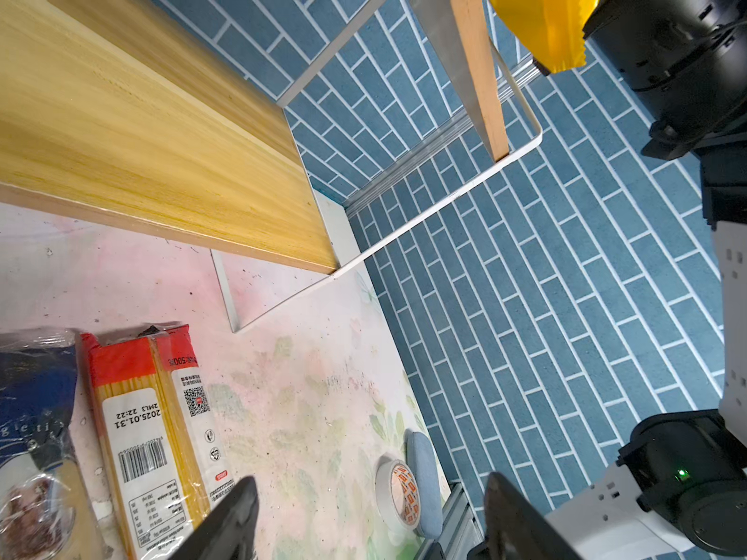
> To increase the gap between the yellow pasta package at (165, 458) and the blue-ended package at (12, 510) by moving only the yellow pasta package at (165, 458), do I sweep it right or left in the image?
Right
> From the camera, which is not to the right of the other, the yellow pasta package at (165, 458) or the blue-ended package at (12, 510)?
The blue-ended package
